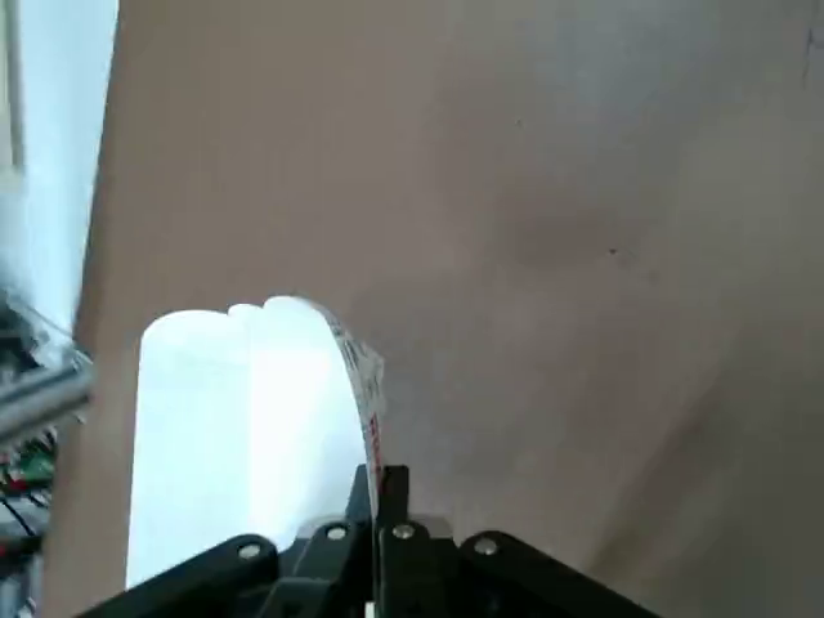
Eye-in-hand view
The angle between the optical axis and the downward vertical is 25 degrees.
